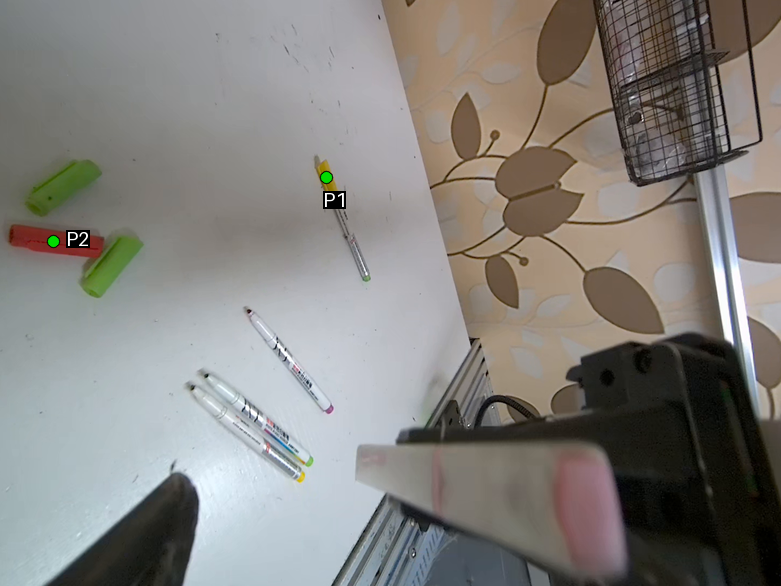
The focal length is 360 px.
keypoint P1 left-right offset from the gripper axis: left: 0.05 m
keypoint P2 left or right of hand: left
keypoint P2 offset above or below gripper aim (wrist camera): up: 0.02 m
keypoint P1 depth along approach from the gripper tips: 0.35 m
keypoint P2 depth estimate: 0.20 m
